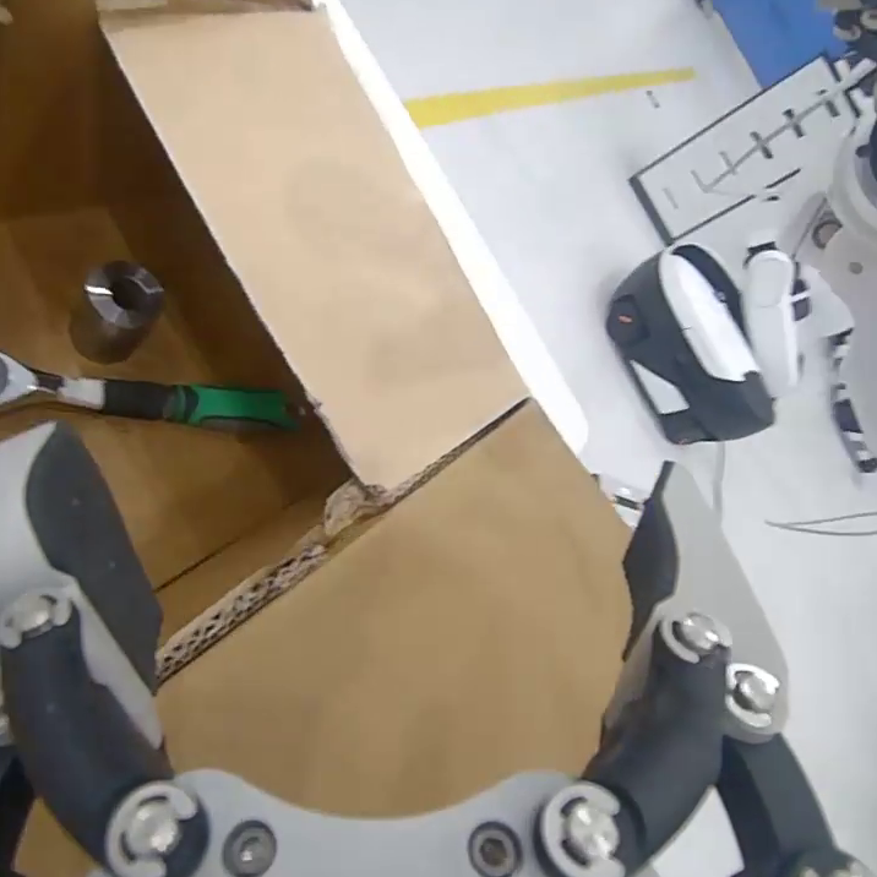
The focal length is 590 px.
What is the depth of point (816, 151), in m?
2.266
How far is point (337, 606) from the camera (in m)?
0.191
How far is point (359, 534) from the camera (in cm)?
21.0
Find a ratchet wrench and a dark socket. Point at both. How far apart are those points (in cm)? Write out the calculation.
Ratchet wrench: at (66, 391), depth ~ 29.6 cm
Dark socket: at (118, 312), depth ~ 29.4 cm
Difference across the image ~ 4.8 cm
Depth difference = 29.6 - 29.4 = 0.2 cm
Total distance = sqrt(difference across the image**2 + depth difference**2) = sqrt(4.8**2 + 0.2**2) = 4.8 cm
